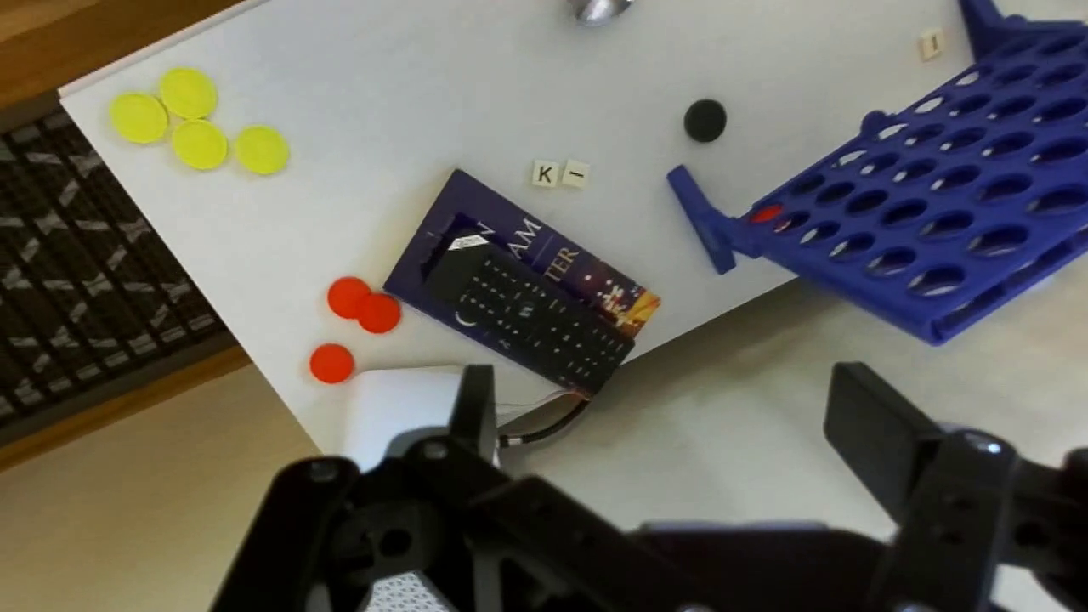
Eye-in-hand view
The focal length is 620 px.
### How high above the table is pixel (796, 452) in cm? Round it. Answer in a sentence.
It's 13 cm up.

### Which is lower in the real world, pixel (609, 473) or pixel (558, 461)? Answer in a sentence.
Pixel (558, 461) is lower.

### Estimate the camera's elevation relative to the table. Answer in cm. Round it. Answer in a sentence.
It's 47 cm up.

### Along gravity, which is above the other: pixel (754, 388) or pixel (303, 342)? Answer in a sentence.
Pixel (754, 388) is higher.

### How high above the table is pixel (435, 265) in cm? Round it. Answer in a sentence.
Its height is 5 cm.

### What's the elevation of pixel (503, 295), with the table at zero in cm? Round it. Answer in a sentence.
It's 5 cm up.

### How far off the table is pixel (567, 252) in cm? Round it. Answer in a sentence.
It's 3 cm up.

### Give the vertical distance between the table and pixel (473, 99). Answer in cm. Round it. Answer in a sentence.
Its height is 0 cm.

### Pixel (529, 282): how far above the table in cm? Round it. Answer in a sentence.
It's 5 cm up.

